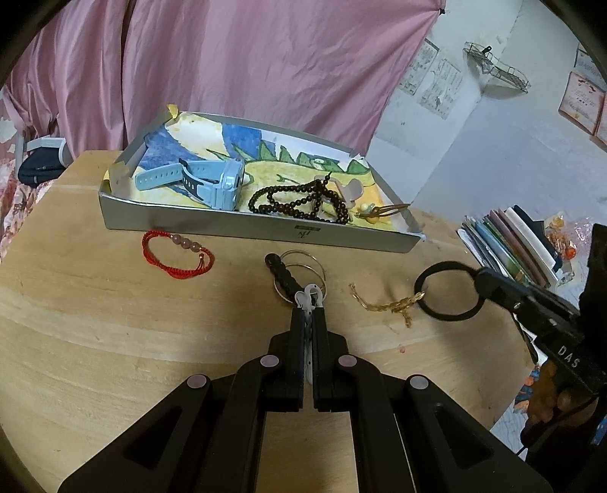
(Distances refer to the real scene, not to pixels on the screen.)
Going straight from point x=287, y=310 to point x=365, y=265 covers 4 inches.
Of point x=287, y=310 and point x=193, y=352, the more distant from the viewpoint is point x=287, y=310.
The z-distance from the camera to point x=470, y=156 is 33 inches.
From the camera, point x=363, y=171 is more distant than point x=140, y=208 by 9 inches.
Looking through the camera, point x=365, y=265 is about 9 inches away.
